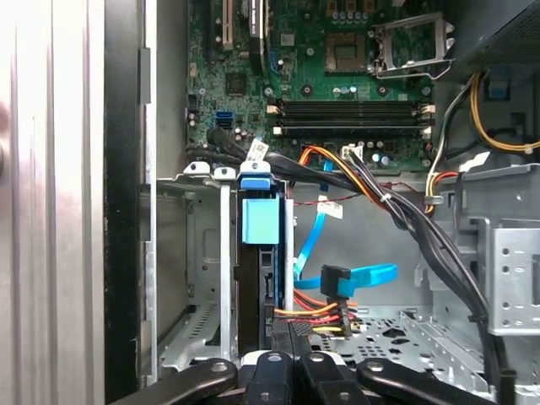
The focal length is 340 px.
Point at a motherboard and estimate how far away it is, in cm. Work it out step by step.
Location: (291, 75)
Endpoints: (188, 82), (432, 88)
Size in pixels = √((432 - 188)² + (88 - 82)²) = 244 px
True size ≈ 24.4 cm
Distance = focal length · true size / size in pixels = 340 · 24.4 / 244 = 34.0 cm
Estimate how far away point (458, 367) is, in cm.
22.5
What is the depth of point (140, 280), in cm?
18.3
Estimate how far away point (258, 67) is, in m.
0.292
